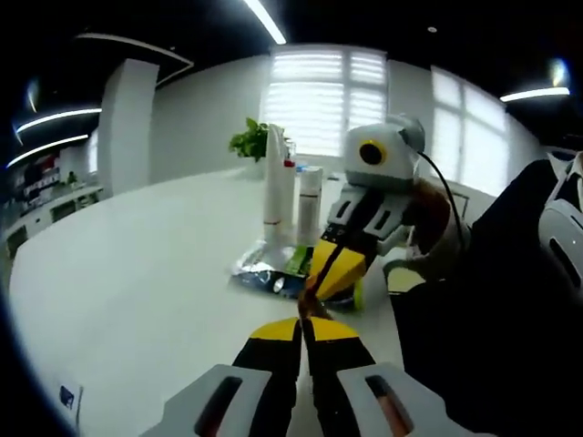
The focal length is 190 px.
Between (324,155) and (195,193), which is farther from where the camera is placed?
(324,155)

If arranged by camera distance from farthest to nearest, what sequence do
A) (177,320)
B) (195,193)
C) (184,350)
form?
(195,193) → (177,320) → (184,350)

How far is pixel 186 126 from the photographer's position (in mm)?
2417

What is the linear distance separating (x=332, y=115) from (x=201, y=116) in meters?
1.991

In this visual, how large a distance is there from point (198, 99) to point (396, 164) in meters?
3.398

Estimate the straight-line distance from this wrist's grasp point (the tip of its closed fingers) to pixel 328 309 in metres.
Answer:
0.070

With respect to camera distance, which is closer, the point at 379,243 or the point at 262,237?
the point at 379,243

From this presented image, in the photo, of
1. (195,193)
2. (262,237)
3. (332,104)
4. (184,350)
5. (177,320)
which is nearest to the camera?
(184,350)

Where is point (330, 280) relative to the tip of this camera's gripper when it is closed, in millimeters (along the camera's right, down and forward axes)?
(25, -12, 17)

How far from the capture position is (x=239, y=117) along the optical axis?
2.300 metres

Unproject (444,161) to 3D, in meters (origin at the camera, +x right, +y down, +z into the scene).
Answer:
(1.944, -0.926, 1.953)

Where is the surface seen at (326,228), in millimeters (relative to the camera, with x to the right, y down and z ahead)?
(25, -1, 179)

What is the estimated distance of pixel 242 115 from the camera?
89.87 inches

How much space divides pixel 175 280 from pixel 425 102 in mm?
2979

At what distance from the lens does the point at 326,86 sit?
2003 millimetres

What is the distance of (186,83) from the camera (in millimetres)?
2155

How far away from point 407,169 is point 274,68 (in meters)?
2.929

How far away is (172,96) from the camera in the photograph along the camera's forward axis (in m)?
2.250

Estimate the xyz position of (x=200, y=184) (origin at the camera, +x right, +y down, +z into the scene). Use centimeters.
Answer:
(-48.9, -22.5, 84.1)

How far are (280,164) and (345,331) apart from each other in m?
0.256

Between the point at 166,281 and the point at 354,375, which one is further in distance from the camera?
the point at 166,281

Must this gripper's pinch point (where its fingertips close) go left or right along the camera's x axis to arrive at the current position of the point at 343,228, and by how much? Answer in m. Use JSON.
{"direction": "right", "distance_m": 0.042}

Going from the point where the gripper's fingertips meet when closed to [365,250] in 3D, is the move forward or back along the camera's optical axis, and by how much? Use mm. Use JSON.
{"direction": "forward", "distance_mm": 22}

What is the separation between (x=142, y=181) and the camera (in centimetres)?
202.5

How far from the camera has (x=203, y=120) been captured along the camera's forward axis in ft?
7.747

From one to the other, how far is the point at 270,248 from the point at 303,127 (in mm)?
2402

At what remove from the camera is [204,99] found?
2.244 metres
